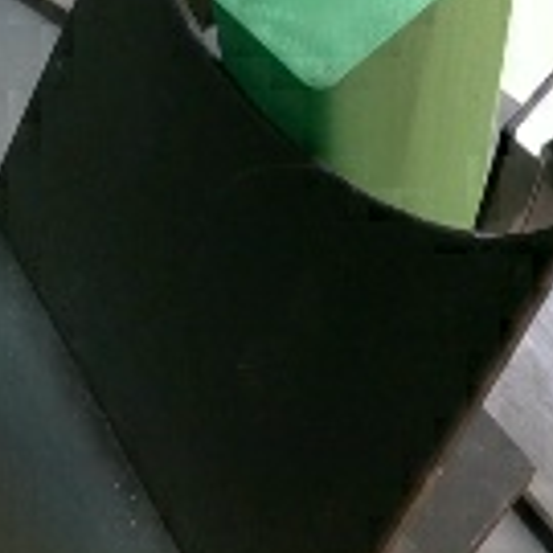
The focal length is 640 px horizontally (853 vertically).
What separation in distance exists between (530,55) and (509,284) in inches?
20.38

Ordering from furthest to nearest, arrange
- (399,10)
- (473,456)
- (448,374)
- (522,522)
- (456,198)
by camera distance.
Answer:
(522,522) → (473,456) → (456,198) → (399,10) → (448,374)

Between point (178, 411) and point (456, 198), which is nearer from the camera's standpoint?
point (178, 411)

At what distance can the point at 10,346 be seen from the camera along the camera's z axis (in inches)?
5.03

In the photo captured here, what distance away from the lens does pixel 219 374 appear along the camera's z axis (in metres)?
0.120

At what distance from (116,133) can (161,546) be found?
0.222ft

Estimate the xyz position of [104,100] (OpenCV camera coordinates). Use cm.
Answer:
(-3.9, -3.0, 14.6)

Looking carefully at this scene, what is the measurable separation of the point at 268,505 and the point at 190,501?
0.057 ft

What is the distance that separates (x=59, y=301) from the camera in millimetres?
146

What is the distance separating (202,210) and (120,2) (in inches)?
1.89

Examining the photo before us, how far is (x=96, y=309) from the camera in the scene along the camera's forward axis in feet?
0.459

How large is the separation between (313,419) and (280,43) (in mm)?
51

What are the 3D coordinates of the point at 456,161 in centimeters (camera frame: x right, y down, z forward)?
(4.3, -2.1, 15.2)

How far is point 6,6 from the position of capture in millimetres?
332

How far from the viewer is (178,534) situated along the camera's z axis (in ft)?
0.396

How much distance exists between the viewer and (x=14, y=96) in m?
0.239

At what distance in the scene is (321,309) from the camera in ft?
0.362

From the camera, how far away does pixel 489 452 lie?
0.185 meters

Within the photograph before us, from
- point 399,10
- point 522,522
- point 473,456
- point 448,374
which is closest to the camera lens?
point 448,374

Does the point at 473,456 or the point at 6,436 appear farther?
the point at 473,456

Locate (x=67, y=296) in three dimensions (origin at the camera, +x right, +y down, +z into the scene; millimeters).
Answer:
(-47, 3, 145)

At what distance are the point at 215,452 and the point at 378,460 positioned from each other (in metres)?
0.032

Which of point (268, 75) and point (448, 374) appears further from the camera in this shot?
point (268, 75)
